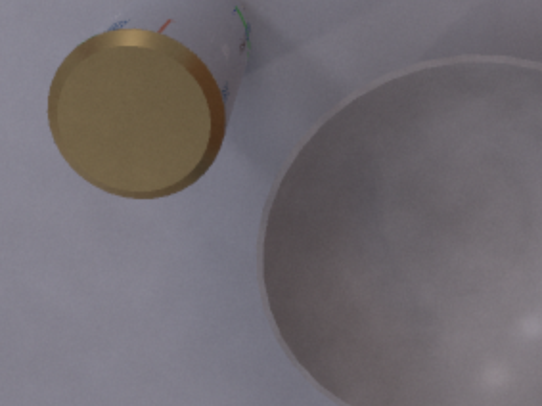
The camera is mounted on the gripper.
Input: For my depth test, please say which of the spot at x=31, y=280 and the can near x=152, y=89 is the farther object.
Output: The spot at x=31, y=280
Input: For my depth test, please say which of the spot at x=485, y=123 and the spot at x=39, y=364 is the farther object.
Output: The spot at x=39, y=364
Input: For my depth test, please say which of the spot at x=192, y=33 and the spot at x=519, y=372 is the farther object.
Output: The spot at x=519, y=372
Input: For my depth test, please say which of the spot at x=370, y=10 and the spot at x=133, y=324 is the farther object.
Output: The spot at x=133, y=324
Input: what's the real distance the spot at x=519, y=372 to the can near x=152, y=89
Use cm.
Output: 24.7 cm
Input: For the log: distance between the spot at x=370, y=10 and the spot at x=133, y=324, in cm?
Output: 19.4 cm
